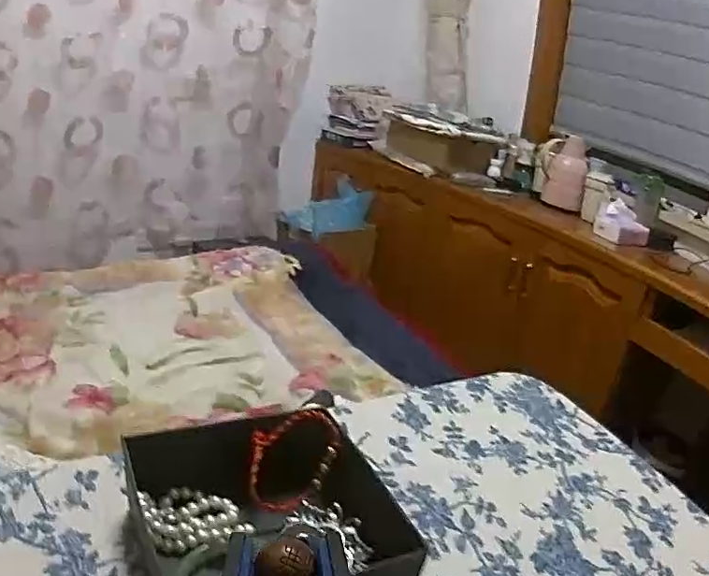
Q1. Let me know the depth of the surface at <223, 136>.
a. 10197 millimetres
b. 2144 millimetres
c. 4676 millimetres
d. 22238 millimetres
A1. b. 2144 millimetres

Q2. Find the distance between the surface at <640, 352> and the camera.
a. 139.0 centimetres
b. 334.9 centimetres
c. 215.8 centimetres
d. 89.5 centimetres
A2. a. 139.0 centimetres

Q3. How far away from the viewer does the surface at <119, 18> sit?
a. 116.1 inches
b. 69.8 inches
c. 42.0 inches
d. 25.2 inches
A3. b. 69.8 inches

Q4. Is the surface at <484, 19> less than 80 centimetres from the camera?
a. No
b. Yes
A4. a. No

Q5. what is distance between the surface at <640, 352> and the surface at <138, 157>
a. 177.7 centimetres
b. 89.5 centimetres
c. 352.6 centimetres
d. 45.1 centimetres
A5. a. 177.7 centimetres

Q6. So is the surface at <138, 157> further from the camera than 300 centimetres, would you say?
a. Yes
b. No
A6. b. No

